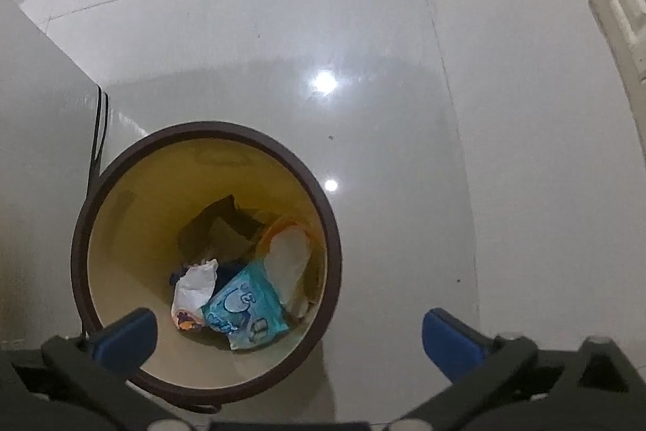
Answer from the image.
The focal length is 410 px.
| the crumpled white wrapper @ 193,289 real width | 4.6cm. |
| estimated 3D distance, the round bin @ 81,247 to the crumpled white wrapper @ 193,289 | 15.3cm. |
| the round bin vs the light blue wrapper @ 245,305 nearer camera | The round bin. |
| the crumpled white wrapper @ 193,289 distance to camera | 47.1cm. |
